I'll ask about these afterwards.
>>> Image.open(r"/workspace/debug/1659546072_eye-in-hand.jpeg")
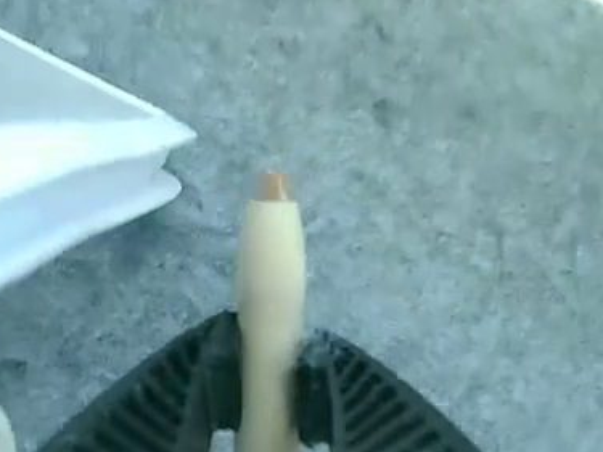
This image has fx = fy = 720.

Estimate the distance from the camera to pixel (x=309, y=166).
about 231 mm
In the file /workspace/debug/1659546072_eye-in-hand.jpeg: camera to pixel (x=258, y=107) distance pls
about 233 mm
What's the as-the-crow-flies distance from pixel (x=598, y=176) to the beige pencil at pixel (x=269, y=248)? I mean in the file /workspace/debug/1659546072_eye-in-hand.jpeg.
about 161 mm
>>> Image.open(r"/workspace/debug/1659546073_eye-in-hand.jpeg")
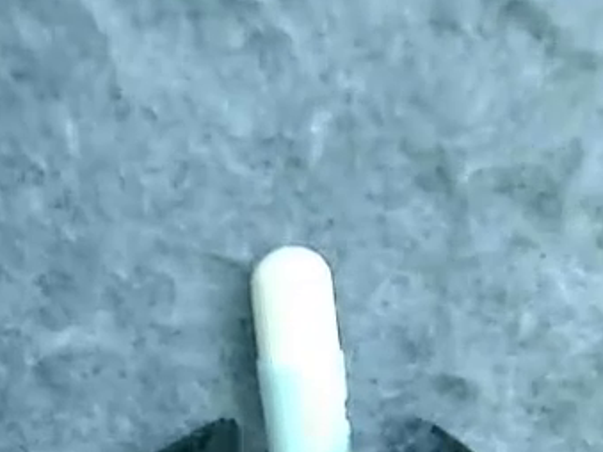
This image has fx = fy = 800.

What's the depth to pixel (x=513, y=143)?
about 113 mm
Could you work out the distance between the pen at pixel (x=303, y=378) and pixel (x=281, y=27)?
about 48 mm
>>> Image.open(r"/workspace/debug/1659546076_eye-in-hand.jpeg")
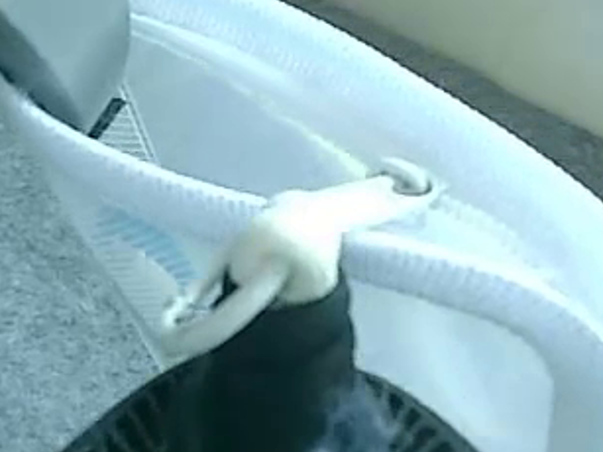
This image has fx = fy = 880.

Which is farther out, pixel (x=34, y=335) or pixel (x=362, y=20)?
pixel (x=362, y=20)
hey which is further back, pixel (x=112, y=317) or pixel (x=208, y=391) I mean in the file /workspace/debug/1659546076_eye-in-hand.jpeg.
pixel (x=112, y=317)
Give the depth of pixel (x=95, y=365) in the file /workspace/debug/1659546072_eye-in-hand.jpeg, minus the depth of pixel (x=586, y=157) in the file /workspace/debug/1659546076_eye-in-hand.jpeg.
-286 mm
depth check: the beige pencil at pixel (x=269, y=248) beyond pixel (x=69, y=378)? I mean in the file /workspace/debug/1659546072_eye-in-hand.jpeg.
no
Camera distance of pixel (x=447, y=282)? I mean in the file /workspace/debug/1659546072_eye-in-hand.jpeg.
about 229 mm
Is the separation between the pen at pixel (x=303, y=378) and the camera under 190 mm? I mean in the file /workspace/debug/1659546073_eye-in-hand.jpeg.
yes
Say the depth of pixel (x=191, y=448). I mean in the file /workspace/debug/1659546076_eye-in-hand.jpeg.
about 108 mm
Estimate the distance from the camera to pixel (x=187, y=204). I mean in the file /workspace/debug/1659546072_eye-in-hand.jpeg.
about 224 mm
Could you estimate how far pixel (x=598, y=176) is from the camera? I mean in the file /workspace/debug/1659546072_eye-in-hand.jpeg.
about 241 mm
